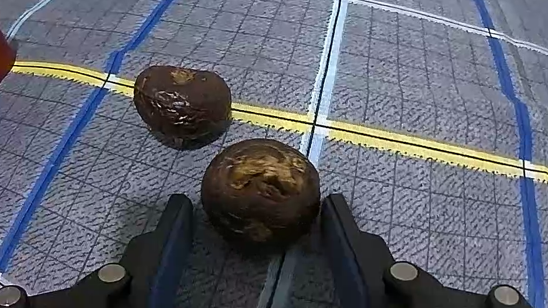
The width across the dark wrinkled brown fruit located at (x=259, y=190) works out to 3.7 cm.
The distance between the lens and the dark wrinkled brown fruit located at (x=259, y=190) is 10.4 cm.
